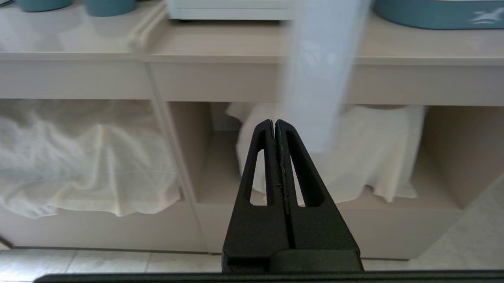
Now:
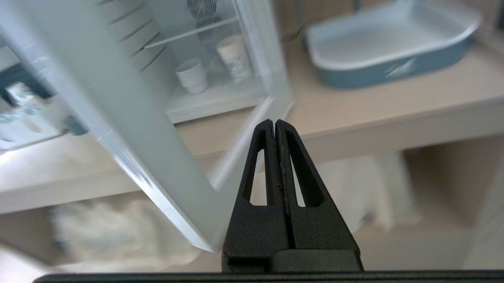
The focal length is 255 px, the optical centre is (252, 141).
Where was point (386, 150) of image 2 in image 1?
[454, 102]
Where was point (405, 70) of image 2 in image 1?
[497, 17]
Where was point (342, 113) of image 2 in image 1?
[427, 46]
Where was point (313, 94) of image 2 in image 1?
[381, 25]
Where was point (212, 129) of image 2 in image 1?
[257, 34]
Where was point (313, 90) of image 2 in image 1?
[380, 21]
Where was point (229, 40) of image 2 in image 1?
out of view
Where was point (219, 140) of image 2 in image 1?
[270, 46]
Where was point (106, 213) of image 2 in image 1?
[52, 135]
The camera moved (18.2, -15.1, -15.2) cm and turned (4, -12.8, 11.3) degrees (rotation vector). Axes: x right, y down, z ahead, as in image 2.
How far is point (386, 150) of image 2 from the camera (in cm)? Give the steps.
Match in image 1: (454, 102)
Lens distortion: small
Corrected for the turn = (454, 102) rotated by (-4, 12.8, -11.3) degrees = (550, 59)
Disparity in x = 550 - 386 = 164 px
Pixels from centre = 550 - 252 = 298 px
Depth = (focal length × move right - pixels from centre × move ahead) / disparity = (255 × 18.2 - 298 × (-15.2)) / 164 = (4641 - (-4529.6)) / 164 = 9170.6 / 164 = 55.9 cm
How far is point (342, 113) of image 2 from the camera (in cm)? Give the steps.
Match in image 1: (427, 46)
Lens distortion: small
Corrected for the turn = (427, 46) rotated by (-4, 12.8, -11.3) degrees = (493, 6)
Disparity in x = 493 - 342 = 151 px
Pixels from centre = 493 - 252 = 241 px
Depth = (focal length × move right - pixels from centre × move ahead) / disparity = (255 × 18.2 - 241 × (-15.2)) / 151 = (4641 - (-3663.2)) / 151 = 8304.2 / 151 = 55.0 cm
